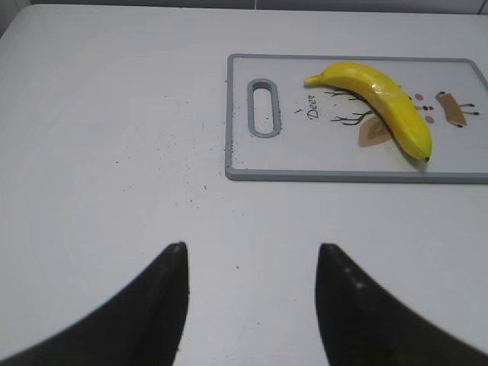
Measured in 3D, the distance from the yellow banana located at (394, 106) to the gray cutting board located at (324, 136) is 8.8 centimetres.
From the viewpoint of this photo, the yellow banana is 44.5 centimetres away.
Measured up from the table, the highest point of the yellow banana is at 3.4 centimetres.
